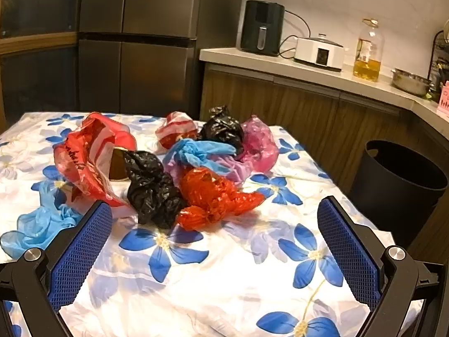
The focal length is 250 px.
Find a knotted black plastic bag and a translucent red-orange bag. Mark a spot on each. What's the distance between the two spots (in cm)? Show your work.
Knotted black plastic bag: at (154, 196), depth ≈ 30.9 cm
Translucent red-orange bag: at (212, 196), depth ≈ 31.5 cm
Gap across the image ≈ 7.3 cm
Depth gap = 31.5 - 30.9 = 0.6 cm
Distance = √(gap across the image² + depth gap²) = √(7.3² + 0.6²) = 7.3 cm
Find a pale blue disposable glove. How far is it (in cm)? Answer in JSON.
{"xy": [193, 153], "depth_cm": 37.0}
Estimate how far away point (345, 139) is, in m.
1.02
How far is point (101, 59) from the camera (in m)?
1.18
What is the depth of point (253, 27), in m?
1.27
